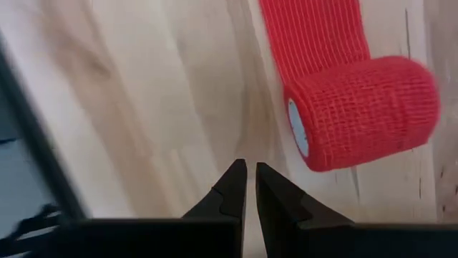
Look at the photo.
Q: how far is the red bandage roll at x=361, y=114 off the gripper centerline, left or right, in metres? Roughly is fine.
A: right by 0.04
